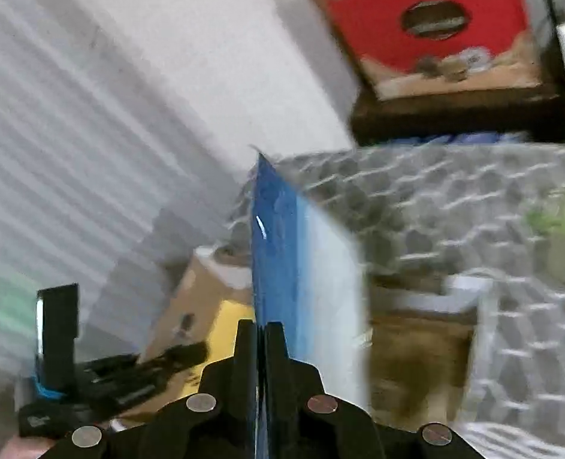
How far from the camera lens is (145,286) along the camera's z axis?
59.8 centimetres

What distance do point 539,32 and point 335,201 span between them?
853 mm

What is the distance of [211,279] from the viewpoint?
13.35 inches

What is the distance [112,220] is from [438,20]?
601 millimetres

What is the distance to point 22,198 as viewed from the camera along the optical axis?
411 mm

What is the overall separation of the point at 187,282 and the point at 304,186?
6.27 inches

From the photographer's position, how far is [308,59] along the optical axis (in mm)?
639

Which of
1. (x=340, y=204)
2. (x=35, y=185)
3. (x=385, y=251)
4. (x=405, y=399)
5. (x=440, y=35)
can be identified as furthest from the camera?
(x=440, y=35)

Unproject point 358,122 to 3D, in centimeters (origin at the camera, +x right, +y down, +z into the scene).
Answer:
(15.5, -21.5, 71.3)

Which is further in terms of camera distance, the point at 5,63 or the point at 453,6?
the point at 453,6

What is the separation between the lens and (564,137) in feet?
1.712

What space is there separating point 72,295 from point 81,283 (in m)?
0.329

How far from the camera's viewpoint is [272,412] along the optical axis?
0.256 feet

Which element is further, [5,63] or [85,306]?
[85,306]

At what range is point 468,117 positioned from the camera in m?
0.597

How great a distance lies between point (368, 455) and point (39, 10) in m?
0.481

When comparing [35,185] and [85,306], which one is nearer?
[35,185]

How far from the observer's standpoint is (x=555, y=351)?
0.182 m

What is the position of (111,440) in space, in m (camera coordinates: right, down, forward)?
(-0.037, 0.047, 0.065)

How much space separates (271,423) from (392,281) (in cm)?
16.5

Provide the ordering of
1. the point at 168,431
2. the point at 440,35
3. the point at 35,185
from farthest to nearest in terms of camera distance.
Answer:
the point at 440,35 → the point at 35,185 → the point at 168,431

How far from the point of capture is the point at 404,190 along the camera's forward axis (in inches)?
12.57

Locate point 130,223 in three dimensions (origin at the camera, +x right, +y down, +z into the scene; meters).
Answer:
(-0.232, -0.010, 0.530)
